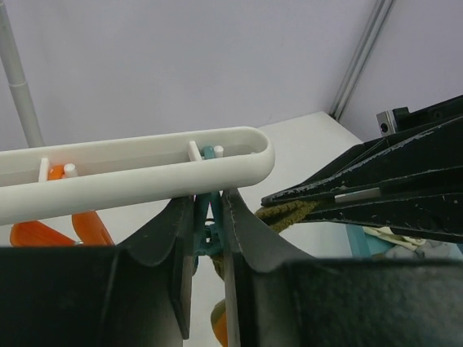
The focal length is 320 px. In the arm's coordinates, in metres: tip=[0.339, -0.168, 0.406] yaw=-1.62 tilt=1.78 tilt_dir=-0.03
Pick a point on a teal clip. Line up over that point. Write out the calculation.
Teal clip: pixel (207, 229)
Where the gripper would land: (207, 192)
Gap right in the image ~ 0.000 m
Gap up in the image ~ -0.024 m
Image right, in the arm's axes = (cos(yaw), sin(yaw)) = (cos(-1.62), sin(-1.62)) = (-0.049, -0.999)
Image up, in the arm's axes = (-sin(yaw), cos(yaw)) = (0.999, -0.049)
Move = gap right * image right + gap up * image up = 0.000 * (-0.049, -0.999) + (-0.024) * (0.999, -0.049) = (-0.024, 0.001) m
Goal = tip + move = (0.339, -0.168) + (-0.024, 0.001) = (0.315, -0.167) m
Length of the move = sqrt((-0.024)**2 + 0.001**2) = 0.024 m
Already lined up (within 0.02 m)? 0.024 >= 0.02, so no
